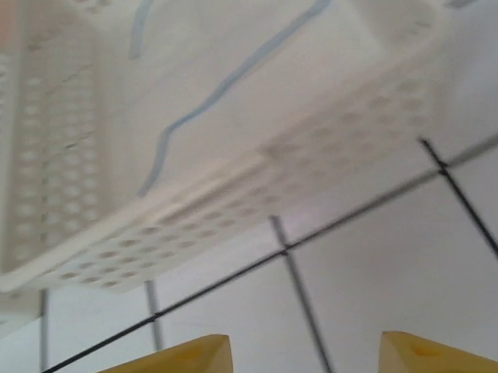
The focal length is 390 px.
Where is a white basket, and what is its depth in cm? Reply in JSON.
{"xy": [348, 89], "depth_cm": 15.6}
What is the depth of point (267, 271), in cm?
23.0
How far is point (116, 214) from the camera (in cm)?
18.0
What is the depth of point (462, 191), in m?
0.202
